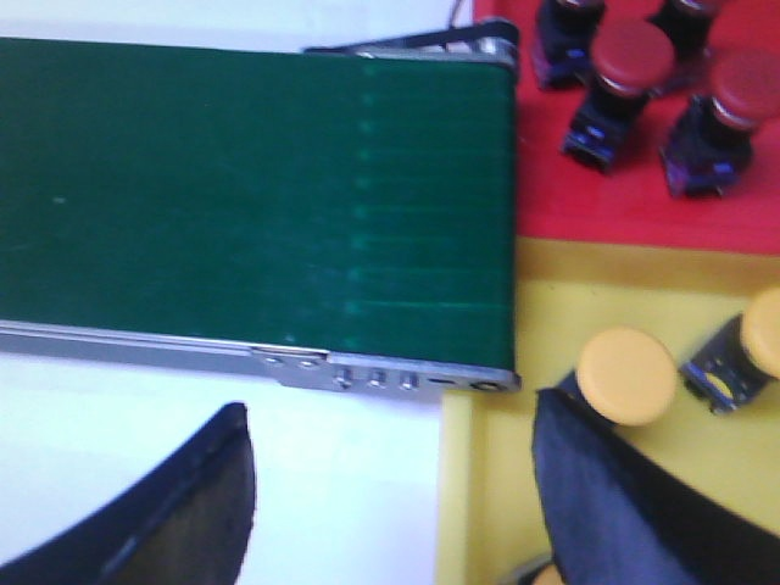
How far should the jaws open to grab the red button seen at (631,54) in cm? Roughly is fine.
Answer: 4
Which one's further back, the yellow button seen at (627,371) or the yellow tray seen at (578,289)?
Answer: yellow tray
Find the distance between the red tray seen at (567,200) and the camera. Use cm. Roughly is fine.
Answer: 34
Checking: how far is the red button seen at (631,54) from my camera right now in cm? Roughly is fine.
Answer: 28
